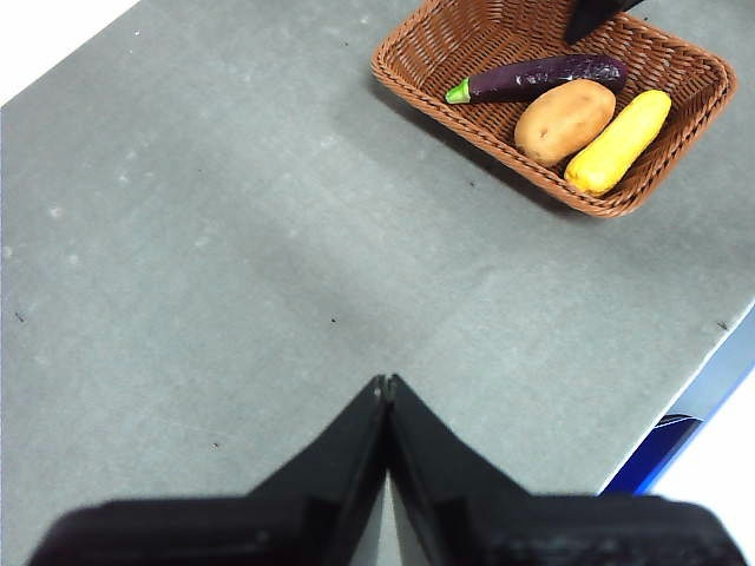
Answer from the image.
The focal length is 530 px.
(1) Is the bumpy yellow corn too broad to fit between fingers with a 20 mm opening? Write 1 for yes and 0 for no.
Solution: 1
(2) To bring the potato to the basket seen at (x=452, y=40), should the robot move it toward the left or the right side of the image?
Solution: Left
(3) For grasp planning: is the width of the potato more than 100 mm? Write 1 for yes and 0 for no.
Solution: 0
(4) The basket seen at (x=452, y=40) stays put; if you carried the bumpy yellow corn there, would you move it right or left across the image?
Solution: Left
